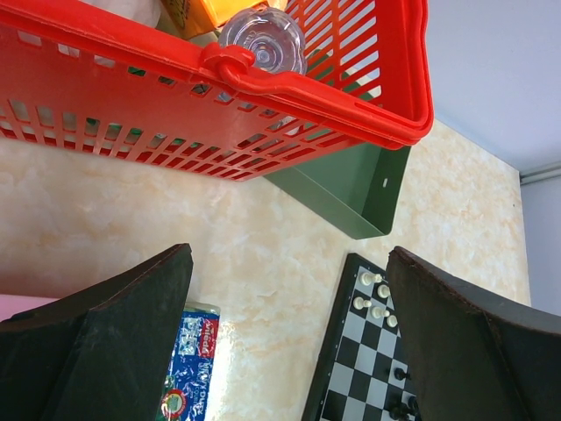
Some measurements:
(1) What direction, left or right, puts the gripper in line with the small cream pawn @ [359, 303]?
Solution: right
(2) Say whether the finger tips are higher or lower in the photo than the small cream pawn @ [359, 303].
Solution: higher
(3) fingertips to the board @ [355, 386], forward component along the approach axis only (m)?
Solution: 0.026 metres
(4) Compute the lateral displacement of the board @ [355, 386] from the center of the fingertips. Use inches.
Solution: right by 3.4 inches
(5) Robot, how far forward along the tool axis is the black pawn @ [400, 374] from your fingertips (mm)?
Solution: 47 millimetres
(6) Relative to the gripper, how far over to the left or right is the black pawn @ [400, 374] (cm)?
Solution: right by 15.5 centimetres
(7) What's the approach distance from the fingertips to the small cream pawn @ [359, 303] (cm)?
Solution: 11.8 centimetres
